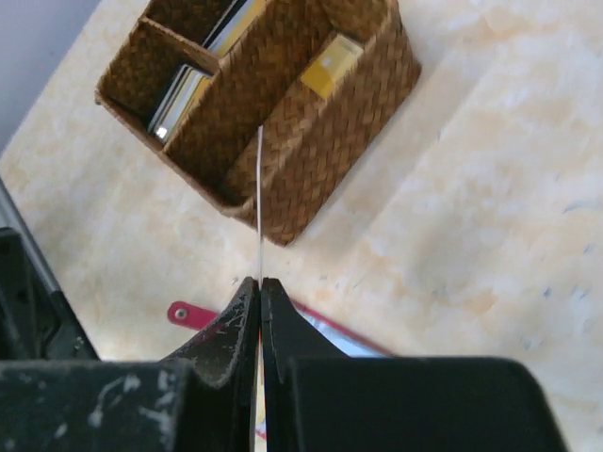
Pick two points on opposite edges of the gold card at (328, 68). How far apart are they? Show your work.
Actual size: about 5.5 cm
Opposite edges: (312, 88), (351, 40)
Size in pixels = sqrt((351 - 312)^2 + (88 - 40)^2) = 62 px
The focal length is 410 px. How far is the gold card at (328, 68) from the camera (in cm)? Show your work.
Depth = focal length * actual size / size in pixels = 410 * 5.5 / 62 = 36.4 cm
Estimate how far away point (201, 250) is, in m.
0.394
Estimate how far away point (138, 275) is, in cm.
42.8
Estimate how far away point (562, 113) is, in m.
0.270
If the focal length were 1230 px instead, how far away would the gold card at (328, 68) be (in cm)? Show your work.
Depth = focal length * actual size / size in pixels = 1230 * 5.5 / 62 = 109.1 cm
